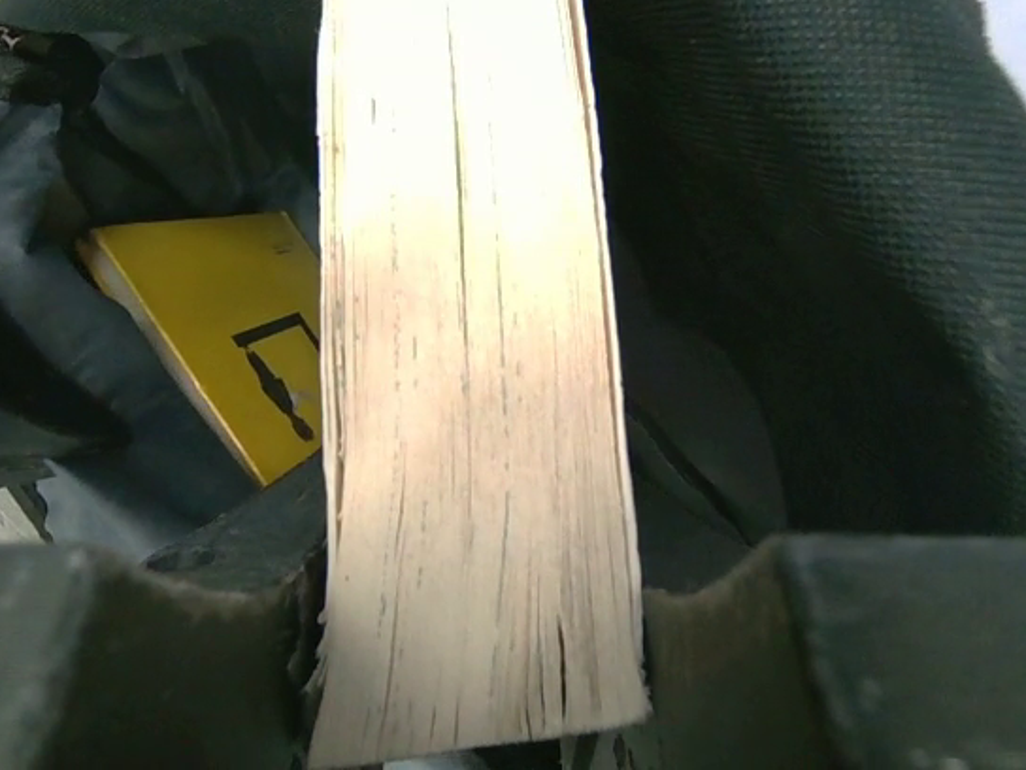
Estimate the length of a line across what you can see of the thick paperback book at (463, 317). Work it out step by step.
True span ≈ 3.0 cm
Edges: (323, 317), (613, 317)
Span in the image = 613 − 323 = 290 px
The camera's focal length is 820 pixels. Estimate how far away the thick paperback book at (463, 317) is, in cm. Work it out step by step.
Distance = focal length × true span / span in the image = 820 × 3.0 / 290 = 8.5 cm
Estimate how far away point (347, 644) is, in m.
0.074
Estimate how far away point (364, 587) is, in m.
0.076
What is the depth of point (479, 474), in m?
0.081
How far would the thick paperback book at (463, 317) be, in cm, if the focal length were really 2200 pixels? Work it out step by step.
Distance = focal length × true span / span in the image = 2200 × 3.0 / 290 = 22.8 cm
